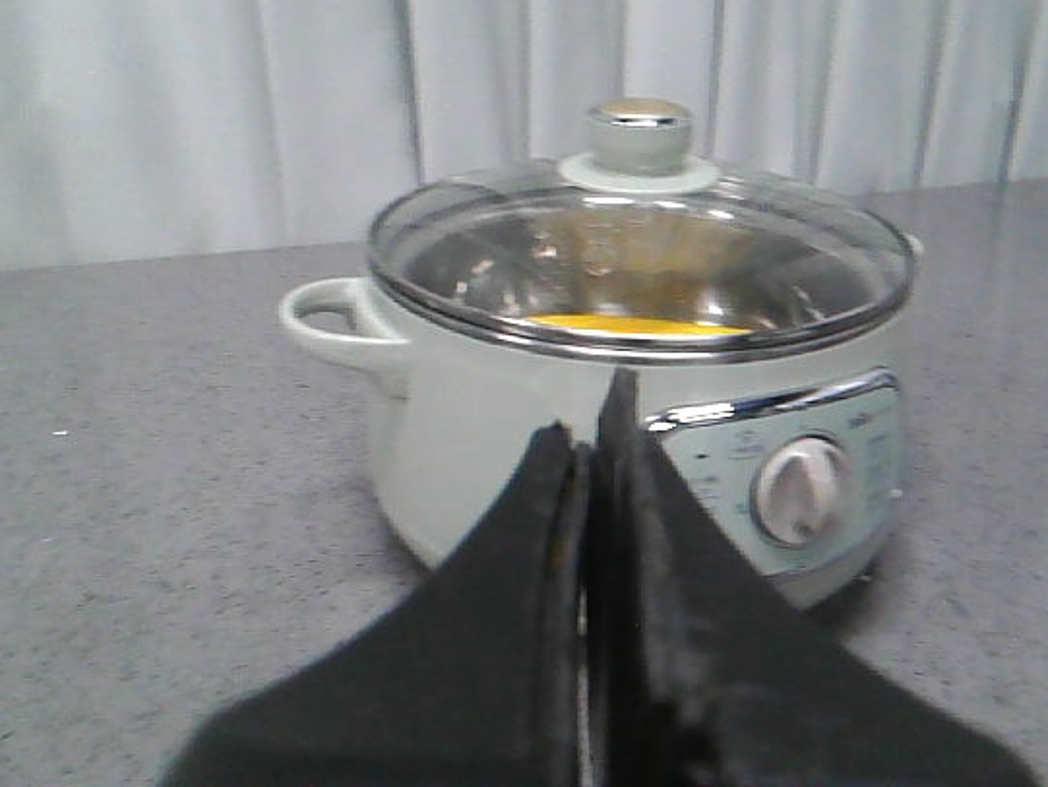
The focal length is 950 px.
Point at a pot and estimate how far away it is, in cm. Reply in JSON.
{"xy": [801, 413], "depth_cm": 33.1}
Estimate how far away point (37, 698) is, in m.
0.348
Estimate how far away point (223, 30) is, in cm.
72.5
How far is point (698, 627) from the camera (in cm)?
7.3
